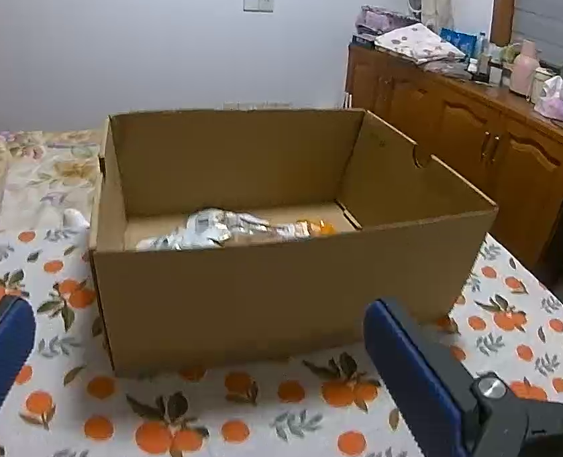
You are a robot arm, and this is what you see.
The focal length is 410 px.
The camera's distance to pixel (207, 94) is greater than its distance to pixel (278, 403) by 182.5cm.
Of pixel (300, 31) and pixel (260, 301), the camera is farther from pixel (300, 31).
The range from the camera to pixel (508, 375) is 31.3cm.
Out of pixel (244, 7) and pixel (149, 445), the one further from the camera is pixel (244, 7).
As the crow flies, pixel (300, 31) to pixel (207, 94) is 63.6cm.
